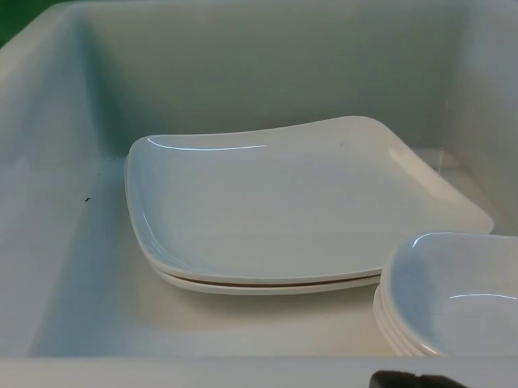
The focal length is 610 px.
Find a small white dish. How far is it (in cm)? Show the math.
Position in the image: (277, 206)
Opposite edges: (131, 219), (452, 187)
Apparent span = sqrt((452 - 131)^2 + (219 - 187)^2) = 323 px
Actual span ≈ 23.9 cm
Depth = focal length * actual span / apparent span = 610 * 23.9 / 323 = 45.1 cm
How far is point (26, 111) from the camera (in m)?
0.402
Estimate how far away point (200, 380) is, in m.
0.146
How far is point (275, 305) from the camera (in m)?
0.394
